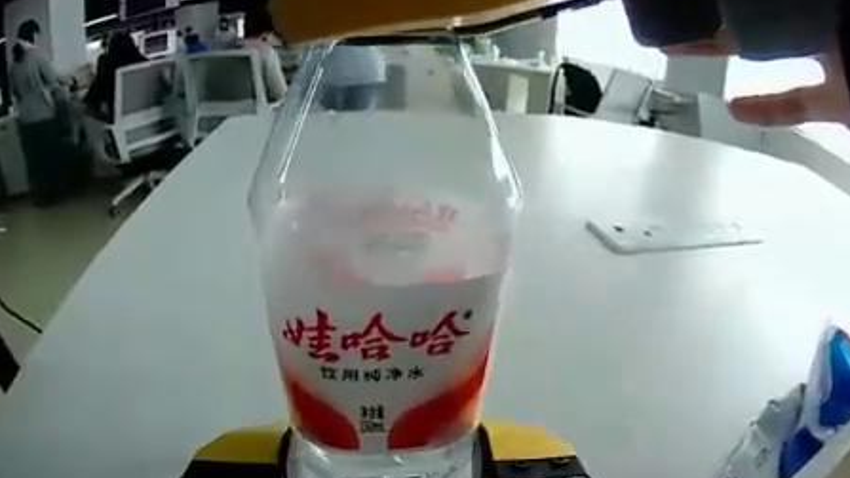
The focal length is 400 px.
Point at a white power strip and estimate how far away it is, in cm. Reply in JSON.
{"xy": [626, 239], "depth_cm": 31.9}
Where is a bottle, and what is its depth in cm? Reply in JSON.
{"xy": [385, 197], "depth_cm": 6.6}
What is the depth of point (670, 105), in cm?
210.8
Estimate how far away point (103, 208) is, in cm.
226.3
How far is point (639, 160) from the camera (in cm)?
56.4
